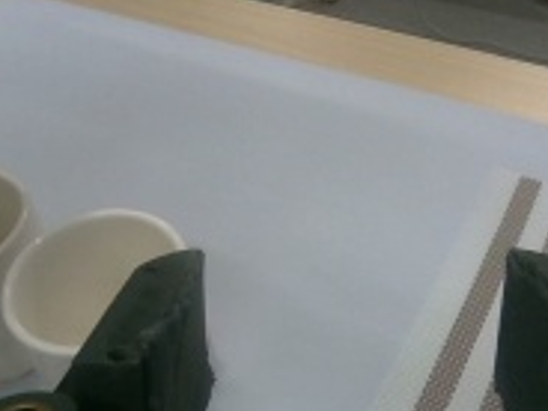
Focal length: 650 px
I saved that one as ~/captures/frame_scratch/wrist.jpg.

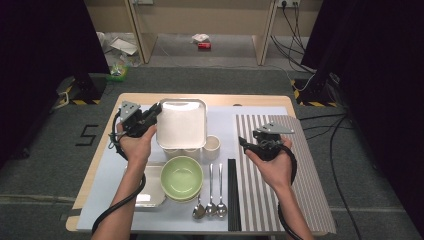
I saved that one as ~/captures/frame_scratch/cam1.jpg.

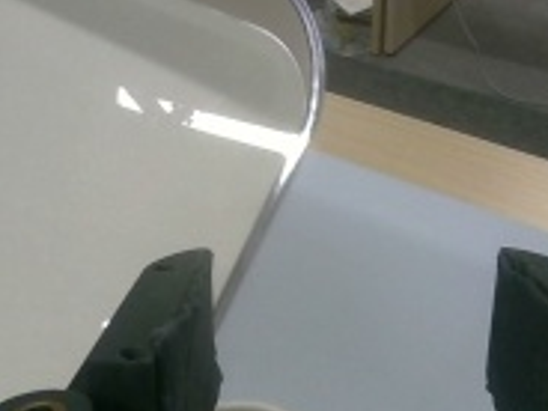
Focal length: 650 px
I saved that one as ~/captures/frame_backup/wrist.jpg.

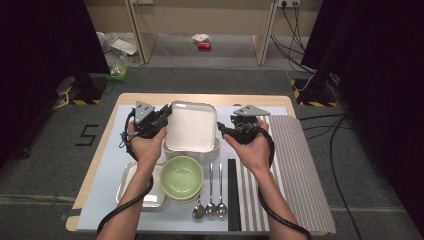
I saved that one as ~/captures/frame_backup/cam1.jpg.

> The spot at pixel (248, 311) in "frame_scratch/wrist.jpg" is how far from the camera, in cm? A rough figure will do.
29 cm.
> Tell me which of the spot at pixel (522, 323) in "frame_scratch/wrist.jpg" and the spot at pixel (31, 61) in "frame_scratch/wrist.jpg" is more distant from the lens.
The spot at pixel (31, 61) in "frame_scratch/wrist.jpg".
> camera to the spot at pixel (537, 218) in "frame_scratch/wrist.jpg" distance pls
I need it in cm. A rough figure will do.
31 cm.
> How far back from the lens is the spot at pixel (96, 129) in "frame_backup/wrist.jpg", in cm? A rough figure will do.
18 cm.
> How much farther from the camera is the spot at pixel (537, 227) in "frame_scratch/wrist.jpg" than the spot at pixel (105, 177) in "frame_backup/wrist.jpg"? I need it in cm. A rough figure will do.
13 cm.
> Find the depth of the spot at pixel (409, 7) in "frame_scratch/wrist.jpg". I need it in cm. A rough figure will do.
184 cm.
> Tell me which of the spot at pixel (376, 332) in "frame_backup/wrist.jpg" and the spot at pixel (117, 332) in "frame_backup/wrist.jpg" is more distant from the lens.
The spot at pixel (376, 332) in "frame_backup/wrist.jpg".
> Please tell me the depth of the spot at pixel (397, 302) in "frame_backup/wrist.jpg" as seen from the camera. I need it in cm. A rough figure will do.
34 cm.
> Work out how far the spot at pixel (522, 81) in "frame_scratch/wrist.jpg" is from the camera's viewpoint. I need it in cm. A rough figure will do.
43 cm.
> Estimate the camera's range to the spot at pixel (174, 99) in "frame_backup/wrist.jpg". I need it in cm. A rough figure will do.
17 cm.
